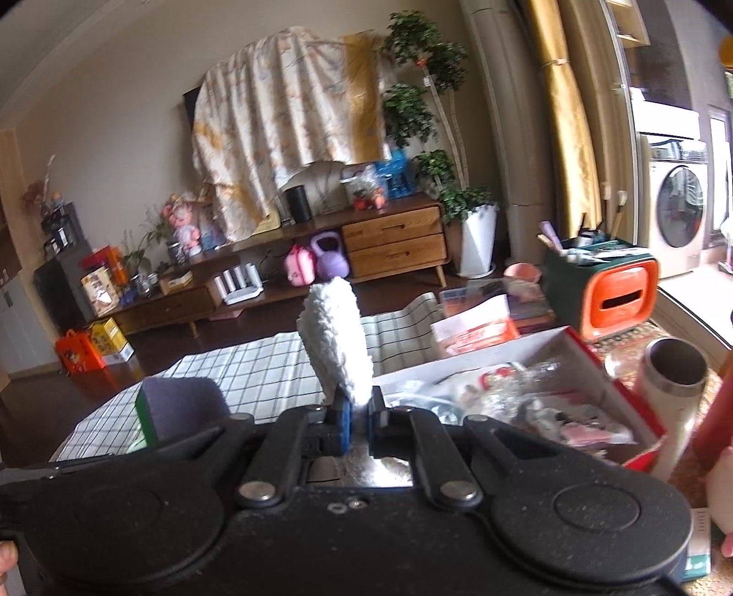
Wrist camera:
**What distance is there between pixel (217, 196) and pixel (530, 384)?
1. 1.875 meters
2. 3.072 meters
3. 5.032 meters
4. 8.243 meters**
1

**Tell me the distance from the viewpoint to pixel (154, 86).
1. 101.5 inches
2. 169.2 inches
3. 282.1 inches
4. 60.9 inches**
4

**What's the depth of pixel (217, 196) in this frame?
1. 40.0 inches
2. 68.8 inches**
2

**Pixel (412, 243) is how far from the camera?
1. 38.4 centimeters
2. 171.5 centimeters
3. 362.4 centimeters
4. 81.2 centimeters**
2

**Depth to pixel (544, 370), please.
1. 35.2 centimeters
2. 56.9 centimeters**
1

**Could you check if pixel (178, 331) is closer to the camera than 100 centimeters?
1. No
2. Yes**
1

